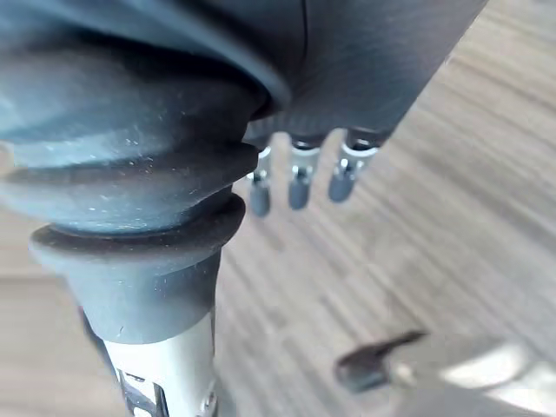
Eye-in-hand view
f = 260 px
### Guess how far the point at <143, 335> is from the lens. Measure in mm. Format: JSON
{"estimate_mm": 74}

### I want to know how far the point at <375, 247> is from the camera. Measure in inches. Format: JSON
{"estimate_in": 21.2}

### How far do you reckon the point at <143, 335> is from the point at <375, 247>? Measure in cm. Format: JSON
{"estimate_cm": 52.8}

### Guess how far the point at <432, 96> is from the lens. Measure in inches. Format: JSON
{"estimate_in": 23.2}

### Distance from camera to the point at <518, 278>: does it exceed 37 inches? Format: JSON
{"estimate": false}

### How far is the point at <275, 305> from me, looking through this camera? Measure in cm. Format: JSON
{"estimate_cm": 57.9}

